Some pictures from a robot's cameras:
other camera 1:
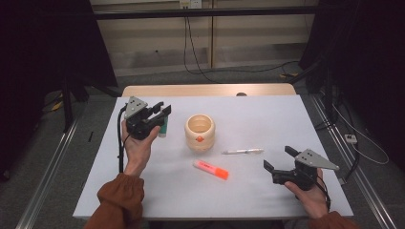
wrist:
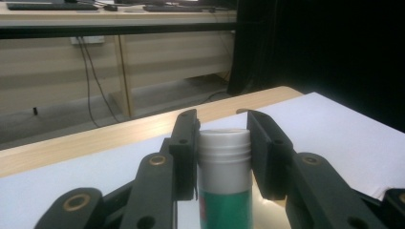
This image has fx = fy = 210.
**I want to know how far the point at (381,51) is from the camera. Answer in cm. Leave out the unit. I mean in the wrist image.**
79.8

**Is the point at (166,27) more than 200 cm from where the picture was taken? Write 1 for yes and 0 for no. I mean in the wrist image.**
0

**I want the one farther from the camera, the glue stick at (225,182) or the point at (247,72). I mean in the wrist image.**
point at (247,72)

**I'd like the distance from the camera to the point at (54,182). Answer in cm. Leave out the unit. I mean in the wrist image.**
28.5

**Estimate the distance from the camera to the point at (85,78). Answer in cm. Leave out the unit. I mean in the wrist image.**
124.8

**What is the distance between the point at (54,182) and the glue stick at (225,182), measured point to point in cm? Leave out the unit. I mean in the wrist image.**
30.0

